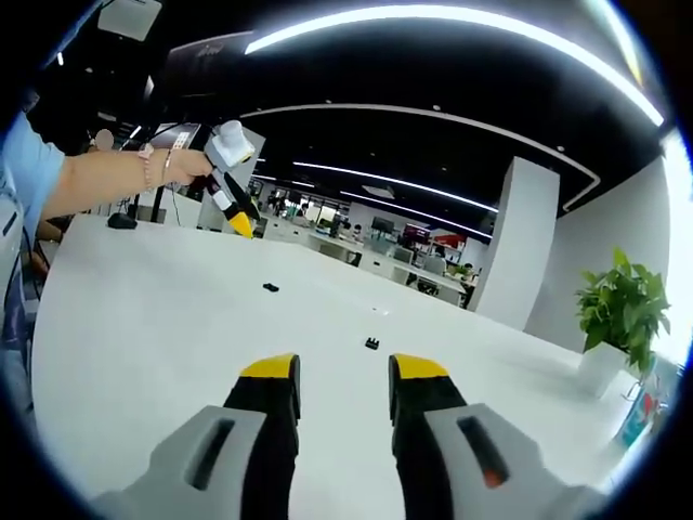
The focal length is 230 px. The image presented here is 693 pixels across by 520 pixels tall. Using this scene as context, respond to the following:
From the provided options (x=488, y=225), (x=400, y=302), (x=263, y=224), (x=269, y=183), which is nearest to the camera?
(x=400, y=302)

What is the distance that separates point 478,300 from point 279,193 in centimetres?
433.7

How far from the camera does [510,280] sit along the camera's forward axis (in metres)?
2.063

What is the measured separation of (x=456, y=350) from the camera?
0.405 meters

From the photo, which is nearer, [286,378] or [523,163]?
[286,378]

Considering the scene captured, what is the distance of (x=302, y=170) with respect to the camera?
4.631m

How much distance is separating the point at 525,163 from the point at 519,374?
2.791 meters

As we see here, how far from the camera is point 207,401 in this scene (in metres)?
0.128

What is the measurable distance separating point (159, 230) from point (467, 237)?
4.724 metres

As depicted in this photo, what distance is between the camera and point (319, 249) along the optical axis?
3285 mm

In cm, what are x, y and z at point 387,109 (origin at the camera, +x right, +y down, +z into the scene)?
(50.8, -184.8, 237.8)

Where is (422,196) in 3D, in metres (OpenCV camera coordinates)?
(1.523, -1.231, 4.257)

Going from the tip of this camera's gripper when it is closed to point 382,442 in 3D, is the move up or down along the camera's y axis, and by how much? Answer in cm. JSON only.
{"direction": "down", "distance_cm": 10.1}

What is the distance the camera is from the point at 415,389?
0.075 meters

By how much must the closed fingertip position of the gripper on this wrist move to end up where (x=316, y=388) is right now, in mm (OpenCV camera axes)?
(-41, 75, 73)

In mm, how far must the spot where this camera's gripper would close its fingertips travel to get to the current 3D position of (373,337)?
256

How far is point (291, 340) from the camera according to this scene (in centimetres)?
27.8

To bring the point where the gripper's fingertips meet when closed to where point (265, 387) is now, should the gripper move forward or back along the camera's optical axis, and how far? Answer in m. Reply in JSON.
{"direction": "back", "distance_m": 0.057}

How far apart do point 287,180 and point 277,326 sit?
16.144ft

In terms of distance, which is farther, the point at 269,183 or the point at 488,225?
the point at 269,183

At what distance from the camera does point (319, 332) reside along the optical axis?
33.2cm

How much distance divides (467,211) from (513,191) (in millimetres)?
2048

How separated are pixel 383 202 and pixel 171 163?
4437 mm

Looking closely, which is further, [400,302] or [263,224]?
[263,224]

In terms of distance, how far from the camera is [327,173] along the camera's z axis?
4.521m

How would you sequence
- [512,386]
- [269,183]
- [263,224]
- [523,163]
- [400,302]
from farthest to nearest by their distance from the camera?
[269,183] → [263,224] → [523,163] → [400,302] → [512,386]

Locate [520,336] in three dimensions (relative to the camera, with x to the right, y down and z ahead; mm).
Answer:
(706, 316, 688)
